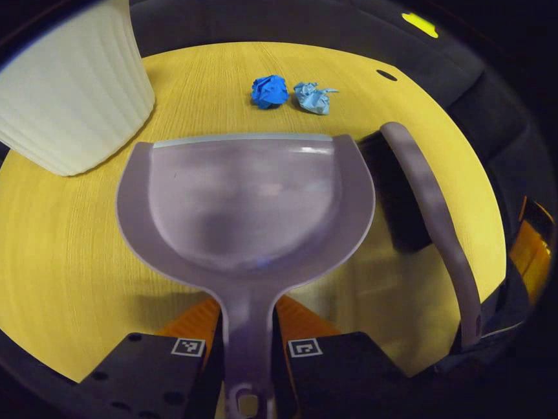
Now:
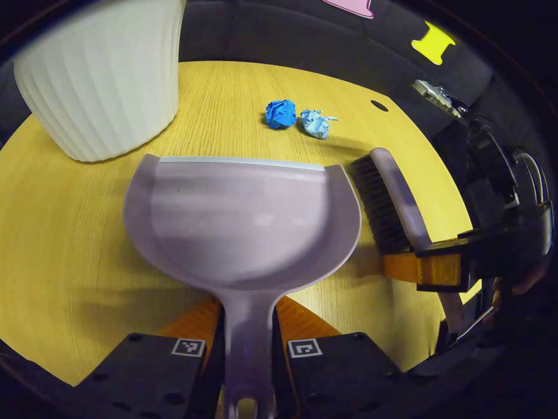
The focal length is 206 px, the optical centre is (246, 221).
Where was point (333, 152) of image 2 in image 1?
[338, 129]
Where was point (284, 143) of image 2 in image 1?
[277, 124]
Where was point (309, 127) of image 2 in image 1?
[305, 102]
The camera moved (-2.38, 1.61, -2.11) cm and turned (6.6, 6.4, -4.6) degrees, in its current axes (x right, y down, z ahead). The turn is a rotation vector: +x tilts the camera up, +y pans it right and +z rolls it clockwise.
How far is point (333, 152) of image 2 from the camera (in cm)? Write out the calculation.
Match in image 1: (338, 129)
Lens distortion: too large to triangulate
Depth ≈ 20.3 cm
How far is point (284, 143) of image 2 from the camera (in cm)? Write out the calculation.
Match in image 1: (277, 124)
Lens distortion: too large to triangulate
Depth ≈ 19.4 cm
